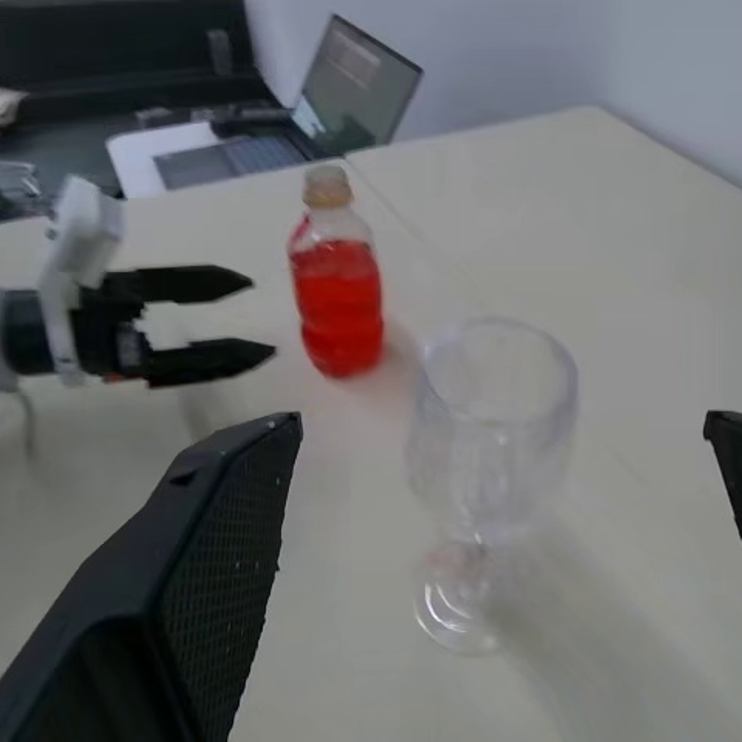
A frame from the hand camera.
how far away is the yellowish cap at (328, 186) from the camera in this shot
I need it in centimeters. 37.6 centimeters.
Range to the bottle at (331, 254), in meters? 0.390 meters.
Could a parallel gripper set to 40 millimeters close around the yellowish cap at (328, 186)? Yes.
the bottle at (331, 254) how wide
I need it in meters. 0.056 meters.
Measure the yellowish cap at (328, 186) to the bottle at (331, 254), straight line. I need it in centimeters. 4.2 centimeters.
